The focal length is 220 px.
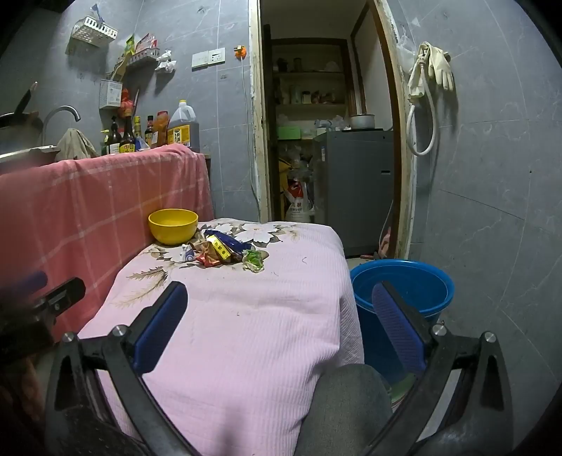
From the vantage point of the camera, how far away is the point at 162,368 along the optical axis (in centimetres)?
18.0

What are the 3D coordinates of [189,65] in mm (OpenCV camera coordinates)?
(-432, -783, 793)

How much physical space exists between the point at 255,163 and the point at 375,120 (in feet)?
4.142

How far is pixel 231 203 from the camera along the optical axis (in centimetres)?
98.5

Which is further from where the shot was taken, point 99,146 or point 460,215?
point 99,146

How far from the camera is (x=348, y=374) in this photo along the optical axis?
0.686ft

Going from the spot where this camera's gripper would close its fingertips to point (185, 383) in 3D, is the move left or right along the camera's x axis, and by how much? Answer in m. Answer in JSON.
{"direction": "left", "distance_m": 0.099}

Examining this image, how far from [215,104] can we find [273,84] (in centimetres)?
124.8

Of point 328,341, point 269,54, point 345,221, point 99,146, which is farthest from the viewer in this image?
point 269,54

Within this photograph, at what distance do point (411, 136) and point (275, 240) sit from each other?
0.860 meters

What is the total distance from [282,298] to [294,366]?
0.367 feet

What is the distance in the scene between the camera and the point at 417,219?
93.2cm

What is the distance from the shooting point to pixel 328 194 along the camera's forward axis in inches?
51.36

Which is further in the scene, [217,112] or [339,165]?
[339,165]

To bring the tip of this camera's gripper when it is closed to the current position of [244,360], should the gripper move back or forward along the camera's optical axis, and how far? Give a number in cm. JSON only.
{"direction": "forward", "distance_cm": 7.8}

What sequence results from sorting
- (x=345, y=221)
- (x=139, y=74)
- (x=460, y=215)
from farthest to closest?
1. (x=345, y=221)
2. (x=139, y=74)
3. (x=460, y=215)

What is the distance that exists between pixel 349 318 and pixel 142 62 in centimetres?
135.5

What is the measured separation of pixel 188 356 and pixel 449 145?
3.563 feet

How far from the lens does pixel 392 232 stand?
1.093 m

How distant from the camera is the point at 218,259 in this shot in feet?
1.340

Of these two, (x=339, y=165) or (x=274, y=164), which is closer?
(x=339, y=165)

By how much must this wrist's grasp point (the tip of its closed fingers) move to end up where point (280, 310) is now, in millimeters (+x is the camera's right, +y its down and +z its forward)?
(4, 87, 159)

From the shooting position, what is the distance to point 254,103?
0.857m

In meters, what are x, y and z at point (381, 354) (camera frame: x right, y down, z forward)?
(0.229, 0.288, 0.368)

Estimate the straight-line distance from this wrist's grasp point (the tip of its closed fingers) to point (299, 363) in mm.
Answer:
150

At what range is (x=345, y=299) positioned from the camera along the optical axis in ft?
1.007

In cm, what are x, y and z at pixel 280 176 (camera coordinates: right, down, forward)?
(2.7, -40.1, 183.9)
